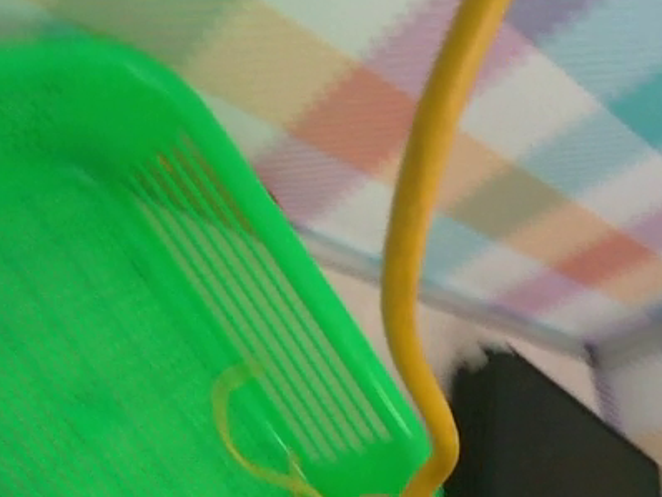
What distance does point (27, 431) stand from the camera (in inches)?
14.65

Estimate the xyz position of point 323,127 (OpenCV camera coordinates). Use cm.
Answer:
(-0.5, -9.2, 50.8)

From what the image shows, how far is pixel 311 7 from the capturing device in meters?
0.417

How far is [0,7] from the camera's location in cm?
41.3

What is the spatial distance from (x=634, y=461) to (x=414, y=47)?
0.507 metres

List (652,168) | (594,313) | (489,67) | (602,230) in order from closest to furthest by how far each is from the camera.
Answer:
(489,67) < (652,168) < (602,230) < (594,313)

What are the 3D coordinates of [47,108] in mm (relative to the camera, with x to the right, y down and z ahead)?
(-168, -83, 411)

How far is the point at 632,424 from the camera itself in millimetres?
837

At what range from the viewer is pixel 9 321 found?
0.393m

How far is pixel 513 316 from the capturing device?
2.583 ft

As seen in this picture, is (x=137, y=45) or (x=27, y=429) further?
(x=137, y=45)

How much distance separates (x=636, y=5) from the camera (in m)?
0.417

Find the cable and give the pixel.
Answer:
[413,236]

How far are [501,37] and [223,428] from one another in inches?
12.76

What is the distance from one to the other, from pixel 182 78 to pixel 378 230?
0.242 metres

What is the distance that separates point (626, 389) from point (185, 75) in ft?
2.347

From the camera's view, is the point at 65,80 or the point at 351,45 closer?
the point at 65,80

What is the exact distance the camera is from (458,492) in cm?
52.3
